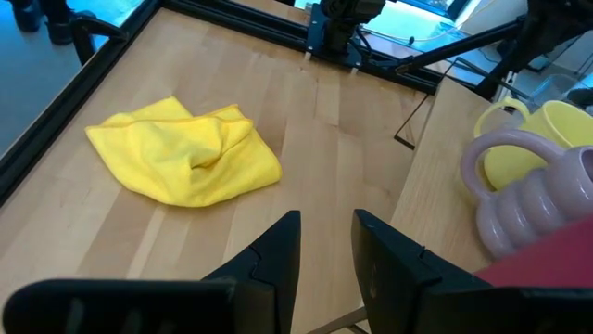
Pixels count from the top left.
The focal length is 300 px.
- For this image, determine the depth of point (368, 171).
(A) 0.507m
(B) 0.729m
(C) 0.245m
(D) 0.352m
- A
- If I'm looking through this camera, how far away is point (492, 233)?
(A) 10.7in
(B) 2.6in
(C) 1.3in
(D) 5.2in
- A
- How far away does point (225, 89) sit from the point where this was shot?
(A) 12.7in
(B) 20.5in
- B
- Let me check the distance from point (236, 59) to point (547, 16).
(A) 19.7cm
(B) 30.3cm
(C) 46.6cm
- C
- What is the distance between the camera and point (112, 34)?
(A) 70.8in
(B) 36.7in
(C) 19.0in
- C
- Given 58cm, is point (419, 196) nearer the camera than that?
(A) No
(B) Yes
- B
